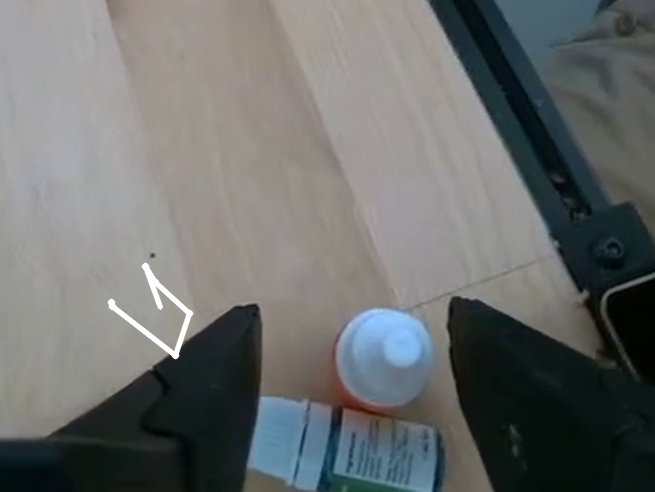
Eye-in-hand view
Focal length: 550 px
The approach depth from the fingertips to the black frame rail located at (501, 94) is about 5.9 centimetres.
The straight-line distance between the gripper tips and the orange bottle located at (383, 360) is 1.9 centimetres.
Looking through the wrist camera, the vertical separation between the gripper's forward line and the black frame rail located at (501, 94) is 3.6 centimetres up.
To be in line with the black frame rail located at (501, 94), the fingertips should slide 4.5 centimetres right.
